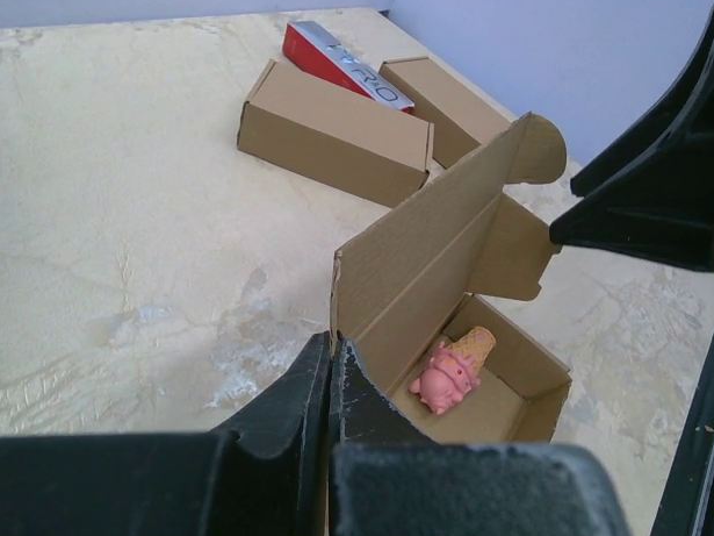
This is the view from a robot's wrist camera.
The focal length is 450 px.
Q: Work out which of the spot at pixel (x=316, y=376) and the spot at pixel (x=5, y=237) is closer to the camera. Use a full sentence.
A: For the spot at pixel (x=316, y=376) versus the spot at pixel (x=5, y=237), closer to the camera is the spot at pixel (x=316, y=376).
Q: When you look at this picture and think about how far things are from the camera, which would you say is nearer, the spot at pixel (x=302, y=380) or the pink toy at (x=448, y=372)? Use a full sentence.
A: Between the spot at pixel (x=302, y=380) and the pink toy at (x=448, y=372), the one closer to the camera is the spot at pixel (x=302, y=380).
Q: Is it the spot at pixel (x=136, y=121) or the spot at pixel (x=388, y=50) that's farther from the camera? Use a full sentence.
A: Between the spot at pixel (x=136, y=121) and the spot at pixel (x=388, y=50), the one lying at greater depth is the spot at pixel (x=388, y=50).
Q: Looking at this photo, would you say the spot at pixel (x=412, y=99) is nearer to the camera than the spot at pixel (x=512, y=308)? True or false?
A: False
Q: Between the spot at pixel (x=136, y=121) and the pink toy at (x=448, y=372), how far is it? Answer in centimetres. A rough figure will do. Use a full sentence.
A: The straight-line distance between the pink toy at (x=448, y=372) and the spot at pixel (x=136, y=121) is 35 centimeters.
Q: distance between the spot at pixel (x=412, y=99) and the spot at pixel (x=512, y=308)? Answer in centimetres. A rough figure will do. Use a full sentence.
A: The spot at pixel (x=512, y=308) lies at a distance from the spot at pixel (x=412, y=99) of about 27 centimeters.
